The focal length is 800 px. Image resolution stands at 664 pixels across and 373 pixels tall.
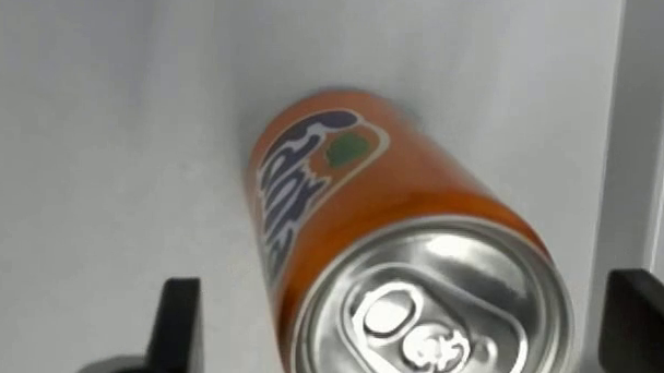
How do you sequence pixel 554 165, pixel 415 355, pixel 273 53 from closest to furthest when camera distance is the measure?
pixel 415 355 < pixel 273 53 < pixel 554 165

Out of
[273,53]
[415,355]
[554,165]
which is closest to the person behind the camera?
[415,355]

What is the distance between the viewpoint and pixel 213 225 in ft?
0.806

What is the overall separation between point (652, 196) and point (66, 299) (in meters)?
0.184

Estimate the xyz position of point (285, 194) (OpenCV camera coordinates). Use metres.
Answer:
(-0.011, 0.002, 0.184)

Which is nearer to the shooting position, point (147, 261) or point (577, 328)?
point (147, 261)

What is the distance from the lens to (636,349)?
153 mm

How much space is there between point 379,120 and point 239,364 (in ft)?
0.351

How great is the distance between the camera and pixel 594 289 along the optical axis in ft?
0.899

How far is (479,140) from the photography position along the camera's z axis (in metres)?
0.252

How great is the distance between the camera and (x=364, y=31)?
234 mm

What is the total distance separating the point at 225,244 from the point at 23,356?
7.6 centimetres

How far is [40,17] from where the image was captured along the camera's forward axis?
0.712 ft

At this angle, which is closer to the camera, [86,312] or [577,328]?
[86,312]

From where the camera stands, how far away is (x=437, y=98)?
24.5 cm

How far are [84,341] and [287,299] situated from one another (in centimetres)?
12.8

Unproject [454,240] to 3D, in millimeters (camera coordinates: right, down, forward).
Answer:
(22, 10, 150)

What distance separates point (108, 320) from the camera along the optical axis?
25.0 cm

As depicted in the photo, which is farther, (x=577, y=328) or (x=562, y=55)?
(x=577, y=328)

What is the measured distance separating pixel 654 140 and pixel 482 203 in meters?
0.119

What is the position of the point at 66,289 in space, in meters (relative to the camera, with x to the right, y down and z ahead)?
(-0.084, 0.033, 0.244)

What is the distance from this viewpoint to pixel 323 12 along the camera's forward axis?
0.757ft
